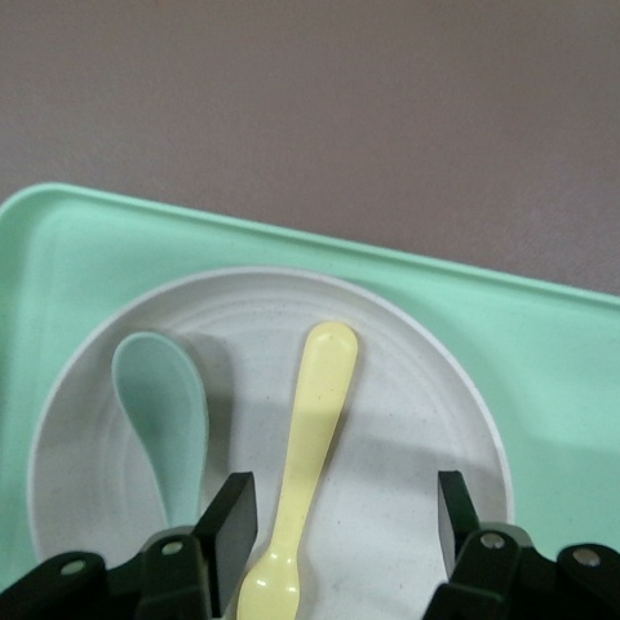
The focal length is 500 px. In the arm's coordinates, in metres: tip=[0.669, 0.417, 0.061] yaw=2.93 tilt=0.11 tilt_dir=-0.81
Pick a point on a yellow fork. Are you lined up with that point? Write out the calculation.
Yellow fork: at (315, 426)
Spot straight below the gripper: (364, 442)
Error right in the picture ≈ -0.020 m
Error up in the picture ≈ 0.008 m
Picture right, in the arm's axes = (cos(yaw), sin(yaw)) = (cos(2.93), sin(2.93)) = (-0.978, 0.210)
Picture up, in the arm's axes = (-sin(yaw), cos(yaw)) = (-0.210, -0.978)
Move = error right × picture right + error up × picture up = -0.020 × (-0.978, 0.210) + 0.008 × (-0.210, -0.978) = (0.018, -0.012) m
Target = tip + move = (0.669, 0.417) + (0.018, -0.012) = (0.687, 0.405) m
Length of the move = √(0.018² + (-0.012)²) = 0.022 m
Lined up (within 0.02 m)? 0.022 ≥ 0.02, so no
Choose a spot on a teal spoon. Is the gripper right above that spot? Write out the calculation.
Teal spoon: at (162, 402)
Spot straight below the gripper: (364, 442)
Error right in the picture ≈ -0.082 m
Error up in the picture ≈ 0.021 m
Picture right, in the arm's axes = (cos(yaw), sin(yaw)) = (cos(2.93), sin(2.93)) = (-0.978, 0.210)
Picture up, in the arm's axes = (-sin(yaw), cos(yaw)) = (-0.210, -0.978)
Move = error right × picture right + error up × picture up = -0.082 × (-0.978, 0.210) + 0.021 × (-0.210, -0.978) = (0.076, -0.038) m
Target = tip + move = (0.669, 0.417) + (0.076, -0.038) = (0.745, 0.379) m
Length of the move = √(0.076² + (-0.038)²) = 0.085 m
Lined up (within 0.02 m)? 0.085 ≥ 0.02, so no
